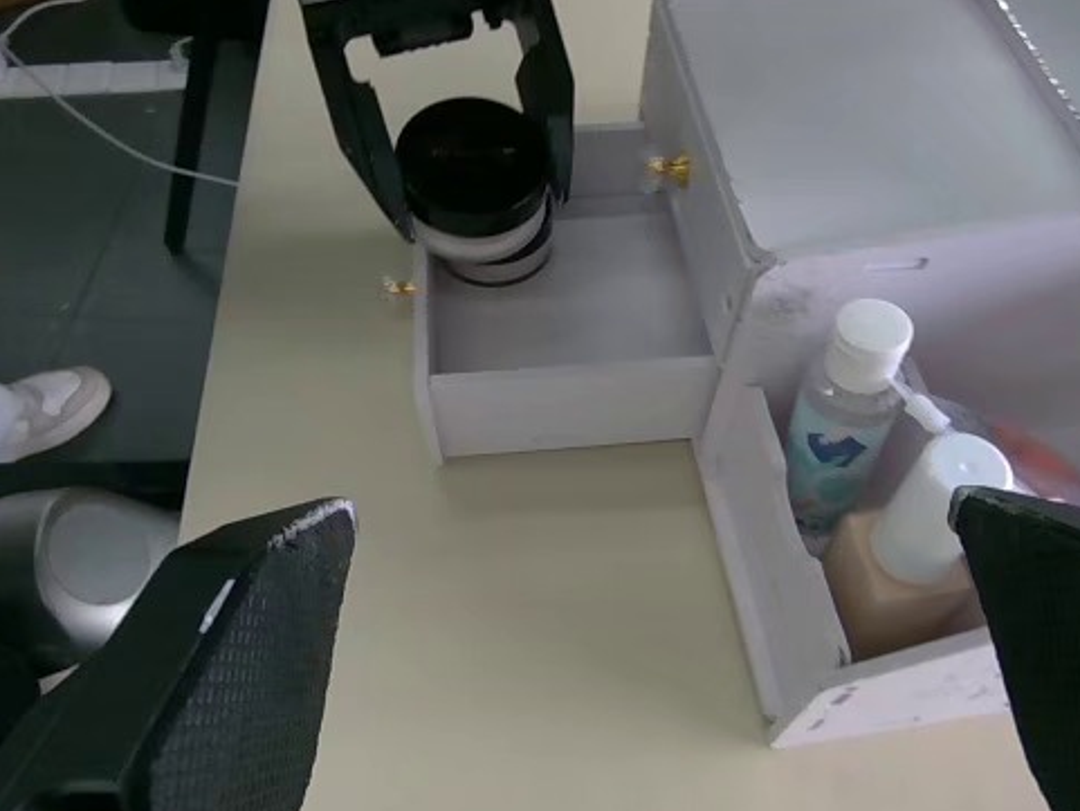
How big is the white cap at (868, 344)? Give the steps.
True size ≈ 2.7 cm
Edges: (856, 391), (881, 302)
Size in pixels = √((881 − 856)² + (391 − 302)²) = 92 px
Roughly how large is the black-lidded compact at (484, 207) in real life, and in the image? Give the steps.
True size ≈ 7.9 cm
Edges: (460, 99), (502, 287)
Size in pixels = √((502 − 460)² + (287 − 99)²) = 193 px
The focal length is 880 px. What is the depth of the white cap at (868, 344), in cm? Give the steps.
Distance = focal length × true size ÷ size in pixels = 880 × 2.7 ÷ 92 = 25.8 cm
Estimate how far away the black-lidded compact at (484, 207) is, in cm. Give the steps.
Distance = focal length × true size ÷ size in pixels = 880 × 7.9 ÷ 193 = 36.0 cm
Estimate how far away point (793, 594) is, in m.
0.280
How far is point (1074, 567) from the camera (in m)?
0.078
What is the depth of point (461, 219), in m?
0.330
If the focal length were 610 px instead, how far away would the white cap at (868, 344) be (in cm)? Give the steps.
Distance = focal length × true size ÷ size in pixels = 610 × 2.7 ÷ 92 = 17.9 cm
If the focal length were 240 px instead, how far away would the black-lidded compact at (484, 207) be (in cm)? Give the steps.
Distance = focal length × true size ÷ size in pixels = 240 × 7.9 ÷ 193 = 9.8 cm
